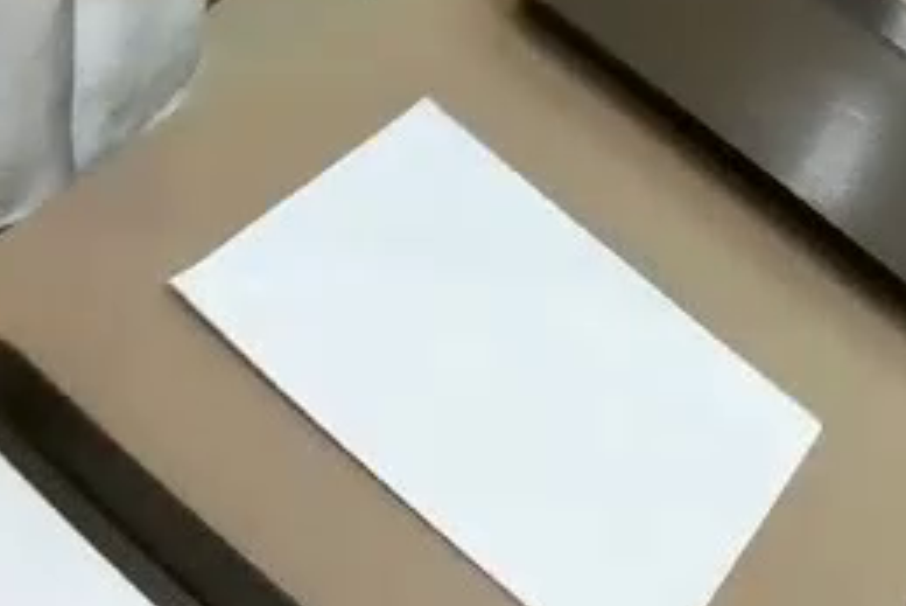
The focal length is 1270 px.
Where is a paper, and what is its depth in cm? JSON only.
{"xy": [554, 418], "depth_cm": 63.2}
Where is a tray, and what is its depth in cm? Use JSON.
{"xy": [865, 124], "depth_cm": 87.3}
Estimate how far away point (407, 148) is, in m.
0.705
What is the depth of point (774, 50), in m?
0.886
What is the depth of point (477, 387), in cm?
62.6
